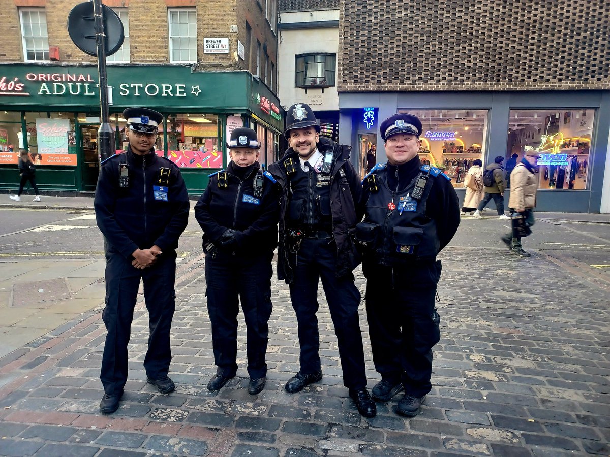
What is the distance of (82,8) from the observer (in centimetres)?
527

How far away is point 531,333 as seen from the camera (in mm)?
4383

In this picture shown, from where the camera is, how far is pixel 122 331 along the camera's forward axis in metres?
3.13

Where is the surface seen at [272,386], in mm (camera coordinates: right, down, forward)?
(-262, 1280, 3307)

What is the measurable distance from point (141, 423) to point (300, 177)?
6.82ft

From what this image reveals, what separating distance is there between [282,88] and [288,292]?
72.4ft

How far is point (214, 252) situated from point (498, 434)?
7.84ft

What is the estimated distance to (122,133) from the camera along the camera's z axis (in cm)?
1714

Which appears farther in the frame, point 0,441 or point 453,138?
point 453,138

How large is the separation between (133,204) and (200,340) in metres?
1.68

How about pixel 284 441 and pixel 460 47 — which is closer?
pixel 284 441

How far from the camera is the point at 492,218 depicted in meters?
13.4

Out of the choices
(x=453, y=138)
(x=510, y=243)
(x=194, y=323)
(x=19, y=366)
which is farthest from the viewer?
(x=453, y=138)

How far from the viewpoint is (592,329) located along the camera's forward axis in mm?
4496

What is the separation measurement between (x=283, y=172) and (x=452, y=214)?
1.30 meters

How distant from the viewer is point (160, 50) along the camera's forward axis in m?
16.2

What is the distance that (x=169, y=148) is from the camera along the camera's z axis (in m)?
16.9

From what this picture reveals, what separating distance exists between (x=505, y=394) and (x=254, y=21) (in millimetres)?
19378

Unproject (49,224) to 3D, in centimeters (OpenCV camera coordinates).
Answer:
(-706, -12, 1127)

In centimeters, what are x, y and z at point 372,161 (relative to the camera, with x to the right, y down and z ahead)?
(300, -300, 1817)

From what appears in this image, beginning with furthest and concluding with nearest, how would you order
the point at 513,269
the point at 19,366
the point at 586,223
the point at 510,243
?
the point at 586,223 → the point at 510,243 → the point at 513,269 → the point at 19,366

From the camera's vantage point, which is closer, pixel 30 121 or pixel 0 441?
pixel 0 441

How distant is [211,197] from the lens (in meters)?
3.31
